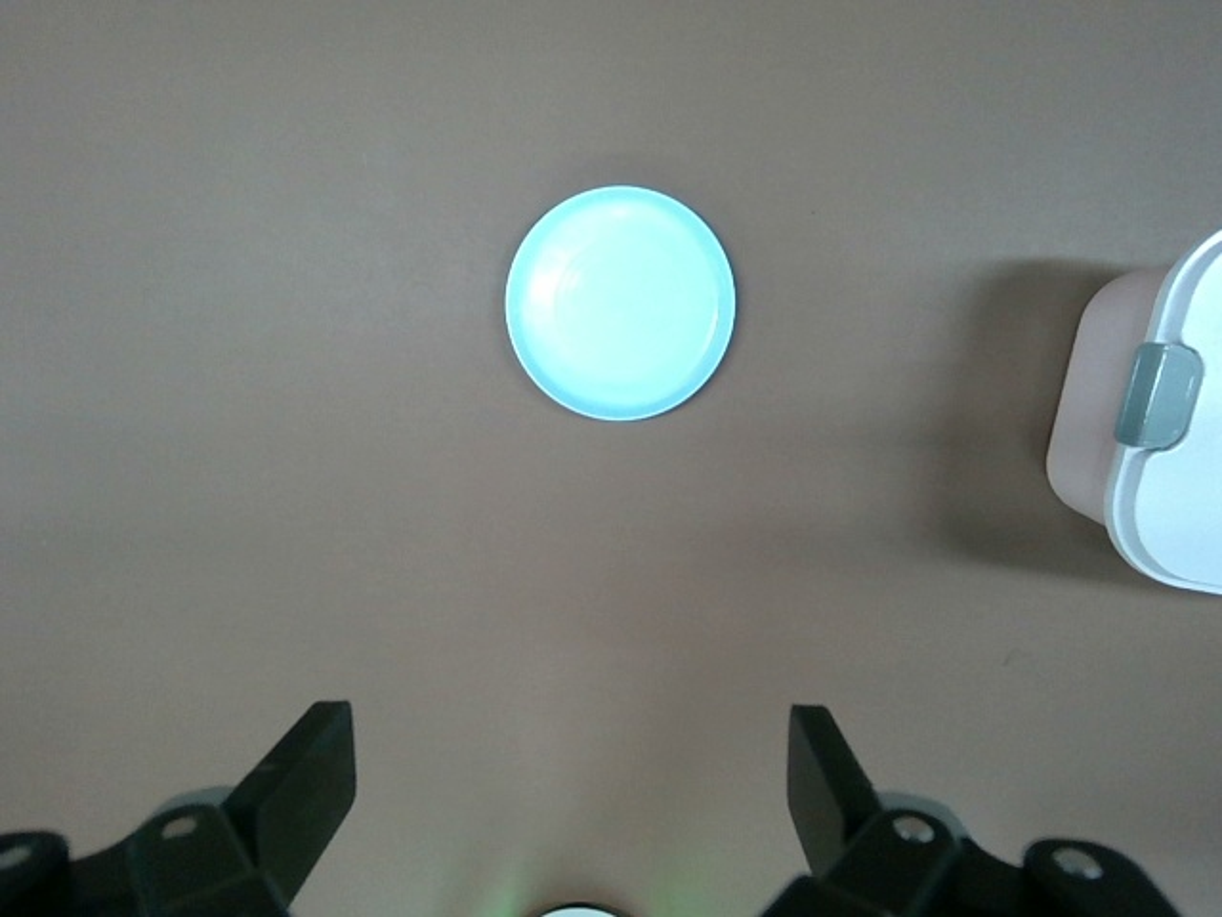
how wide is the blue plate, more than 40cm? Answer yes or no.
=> No.
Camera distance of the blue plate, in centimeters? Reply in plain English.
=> The depth is 60cm.
